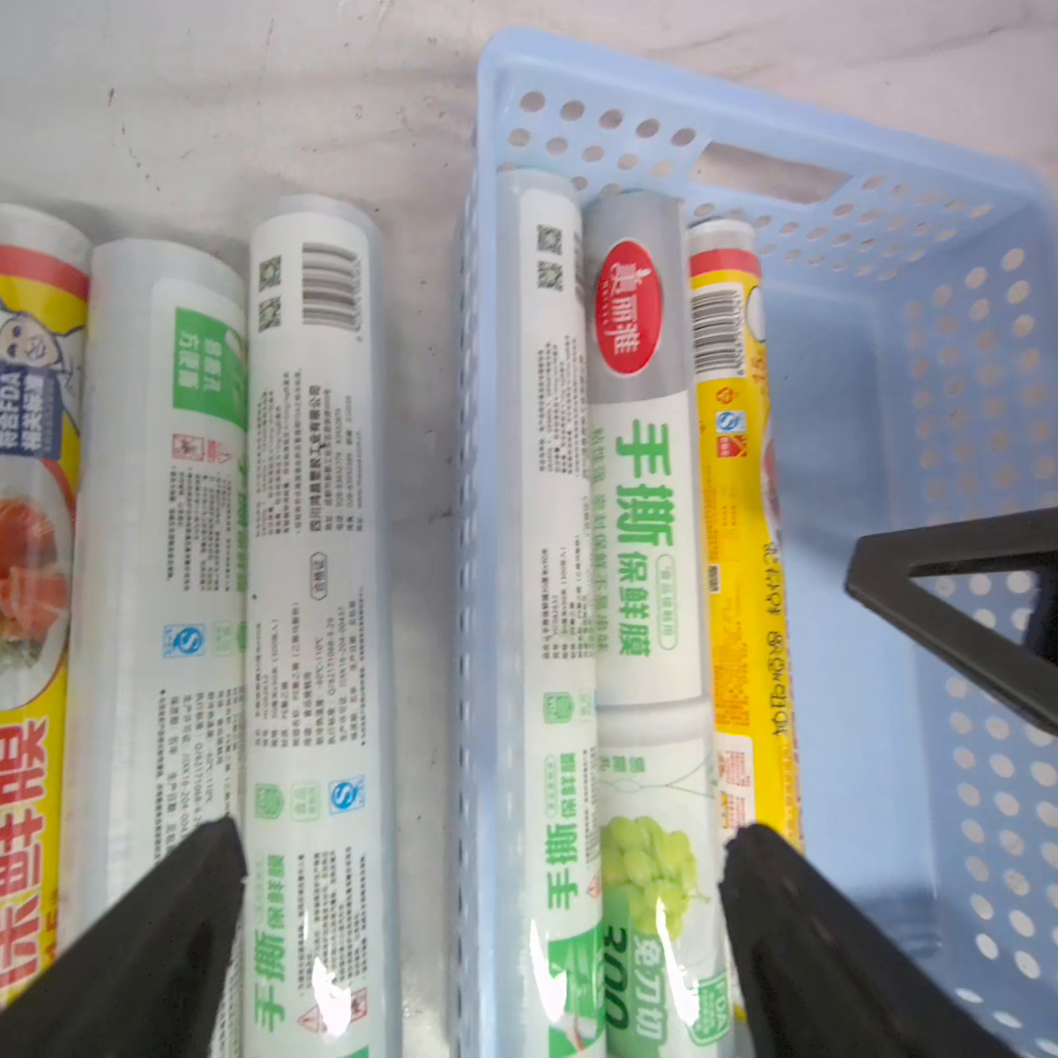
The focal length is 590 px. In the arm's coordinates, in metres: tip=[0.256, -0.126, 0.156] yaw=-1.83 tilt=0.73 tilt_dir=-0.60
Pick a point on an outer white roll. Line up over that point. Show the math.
Outer white roll: pixel (321, 989)
Spot straight below the gripper: (392, 742)
Offset right in the image ≈ -0.023 m
Offset up in the image ≈ -0.057 m
Image right, in the arm's axes = (cos(yaw), sin(yaw)) = (cos(-1.83), sin(-1.83)) = (-0.256, -0.967)
Image up, in the arm's axes = (-sin(yaw), cos(yaw)) = (0.967, -0.256)
Move = offset right · image right + offset up · image up = -0.023 · (-0.256, -0.967) + (-0.057) · (0.967, -0.256) = (-0.049, 0.037) m
Target = tip + move = (0.256, -0.126) + (-0.049, 0.037) = (0.207, -0.089) m
Length of the move = √((-0.049)² + 0.037²) = 0.061 m
Lined up already (within 0.02 m)? 0.061 ≥ 0.02, so no
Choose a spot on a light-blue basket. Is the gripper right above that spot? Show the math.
Light-blue basket: pixel (985, 835)
Spot straight below the gripper: (392, 742)
Offset right in the image ≈ 0.258 m
Offset up in the image ≈ -0.044 m
Image right, in the arm's axes = (cos(yaw), sin(yaw)) = (cos(-1.83), sin(-1.83)) = (-0.256, -0.967)
Image up, in the arm's axes = (-sin(yaw), cos(yaw)) = (0.967, -0.256)
Move = offset right · image right + offset up · image up = 0.258 · (-0.256, -0.967) + (-0.044) · (0.967, -0.256) = (-0.109, -0.238) m
Target = tip + move = (0.256, -0.126) + (-0.109, -0.238) = (0.147, -0.364) m
Length of the move = √((-0.109)² + (-0.238)²) = 0.262 m
Lined up (within 0.02 m)? 0.262 ≥ 0.02, so no
